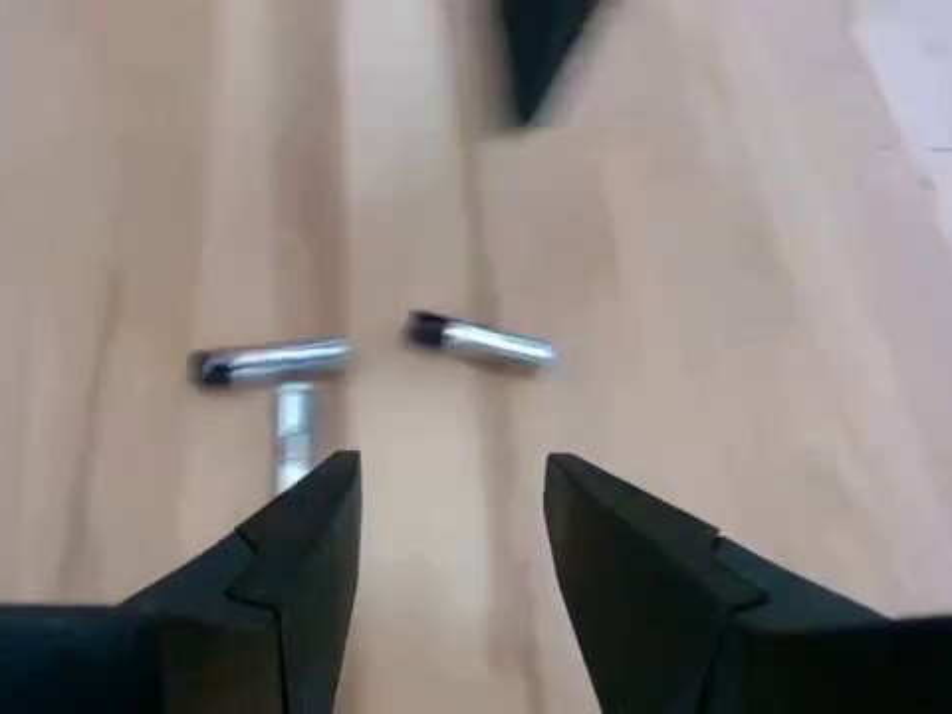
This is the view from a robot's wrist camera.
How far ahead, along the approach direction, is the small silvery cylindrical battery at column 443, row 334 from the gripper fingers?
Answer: 88 mm or so.
